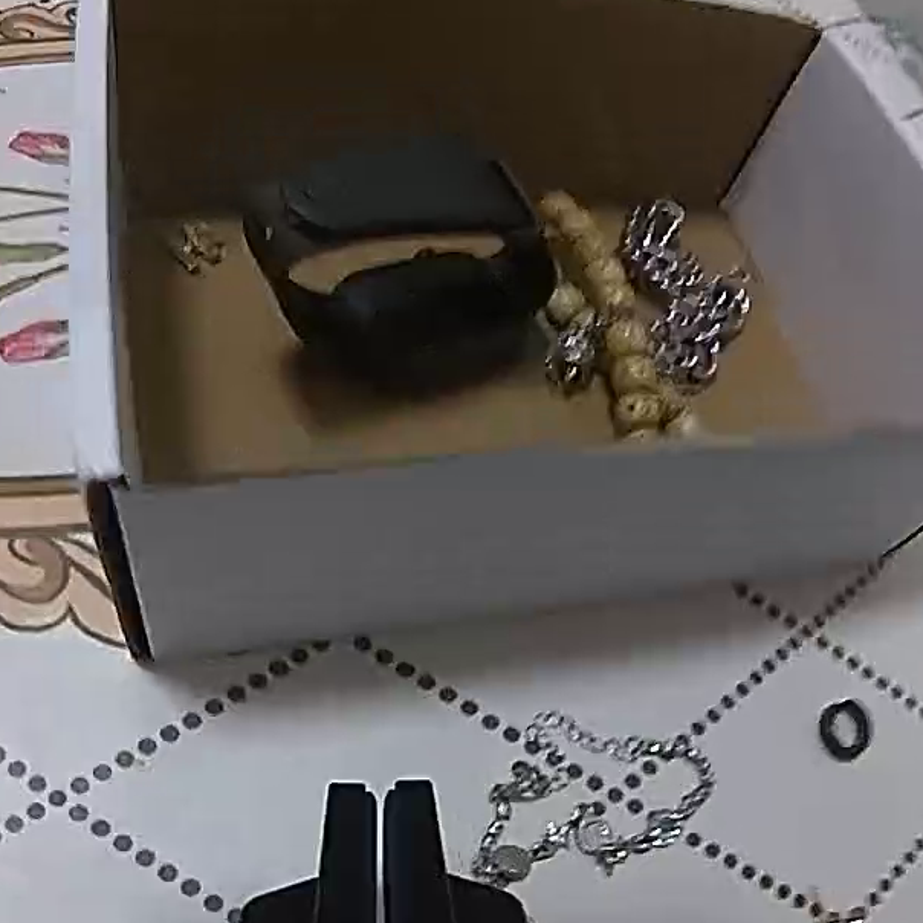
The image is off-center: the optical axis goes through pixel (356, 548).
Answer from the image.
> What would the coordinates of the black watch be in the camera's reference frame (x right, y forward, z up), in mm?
(16, 199, 54)
